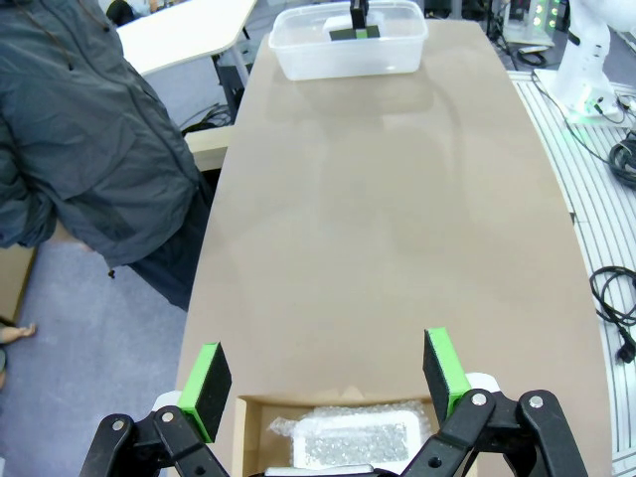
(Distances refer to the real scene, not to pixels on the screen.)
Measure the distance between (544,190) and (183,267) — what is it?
0.764 m

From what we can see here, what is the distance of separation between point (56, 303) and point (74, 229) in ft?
5.260

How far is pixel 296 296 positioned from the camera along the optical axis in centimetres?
49.3

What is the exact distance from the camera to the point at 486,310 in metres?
0.439

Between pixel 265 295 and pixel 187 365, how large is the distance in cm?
15.1

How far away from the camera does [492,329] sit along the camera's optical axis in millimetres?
426

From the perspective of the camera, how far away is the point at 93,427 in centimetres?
132.0

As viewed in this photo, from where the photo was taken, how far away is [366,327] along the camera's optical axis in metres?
0.456

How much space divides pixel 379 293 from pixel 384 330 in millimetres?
52

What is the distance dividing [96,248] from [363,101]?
2.033 ft

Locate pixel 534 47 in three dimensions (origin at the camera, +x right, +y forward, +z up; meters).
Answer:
(1.622, 2.115, 1.497)

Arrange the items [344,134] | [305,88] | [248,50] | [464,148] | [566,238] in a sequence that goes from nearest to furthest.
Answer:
1. [566,238]
2. [464,148]
3. [344,134]
4. [305,88]
5. [248,50]

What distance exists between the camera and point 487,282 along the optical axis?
1.502 feet

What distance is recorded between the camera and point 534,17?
2060 mm

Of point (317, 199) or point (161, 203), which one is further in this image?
point (161, 203)

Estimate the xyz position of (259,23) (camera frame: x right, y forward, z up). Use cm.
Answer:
(-52.1, 266.1, 188.7)

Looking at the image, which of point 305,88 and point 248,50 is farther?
point 248,50

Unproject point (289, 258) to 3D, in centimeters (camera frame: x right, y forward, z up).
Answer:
(-4.5, 52.5, -2.2)

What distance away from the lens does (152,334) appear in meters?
1.537

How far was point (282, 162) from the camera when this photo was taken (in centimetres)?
62.3

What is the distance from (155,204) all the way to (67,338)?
1542mm

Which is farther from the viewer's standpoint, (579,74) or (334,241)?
(579,74)

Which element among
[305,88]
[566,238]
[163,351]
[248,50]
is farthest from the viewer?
[248,50]
